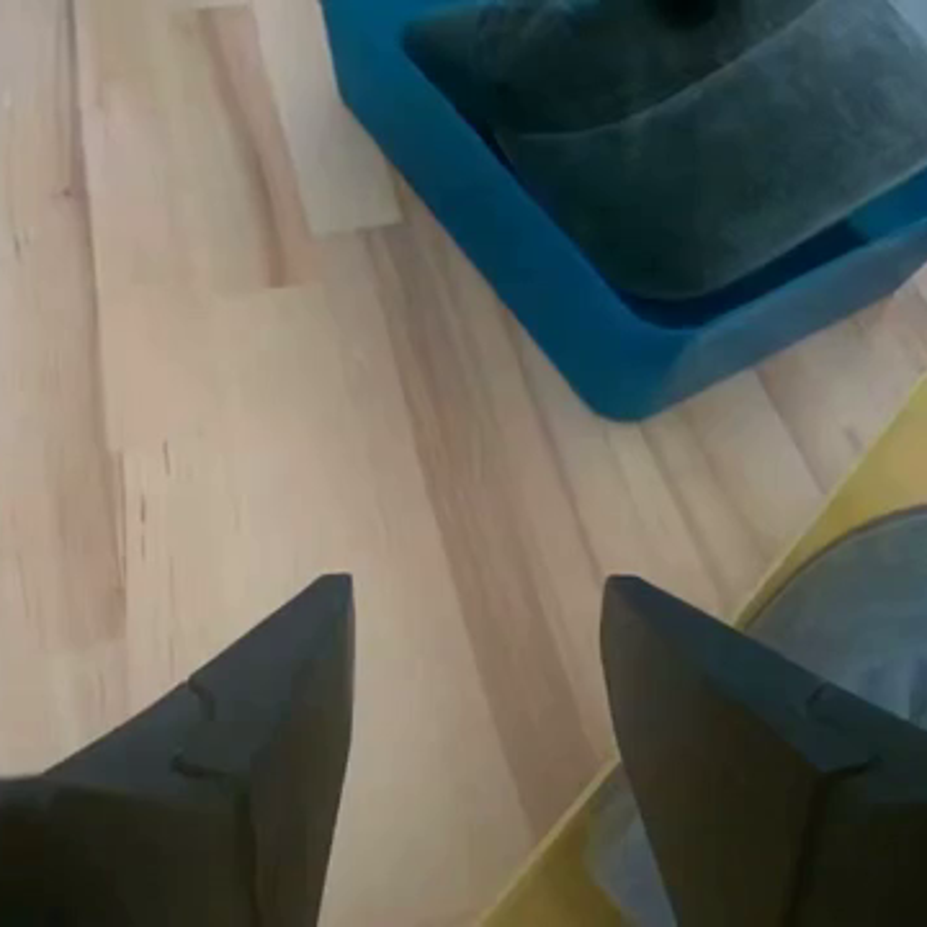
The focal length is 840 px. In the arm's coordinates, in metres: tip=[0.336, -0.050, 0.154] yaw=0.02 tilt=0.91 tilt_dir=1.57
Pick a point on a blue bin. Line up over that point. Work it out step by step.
Blue bin: at (639, 351)
Going straight down, the gripper lands at: (430, 817)
Gap right in the picture ~ 0.069 m
Gap up in the picture ~ 0.137 m
Picture right, in the arm's axes = (cos(yaw), sin(yaw)) = (cos(0.02), sin(0.02)) = (1.000, 0.020)
Picture up, in the arm's axes = (-sin(yaw), cos(yaw)) = (-0.020, 1.000)
Move = gap right * picture right + gap up * picture up = 0.069 * (1.000, 0.020) + 0.137 * (-0.020, 1.000) = (0.066, 0.138) m
Goal = tip + move = (0.336, -0.050) + (0.066, 0.138) = (0.402, 0.088) m
Length of the move = sqrt(0.066**2 + 0.138**2) = 0.153 m
Lined up before moving (within 0.02 m)? 0.153 >= 0.02, so no
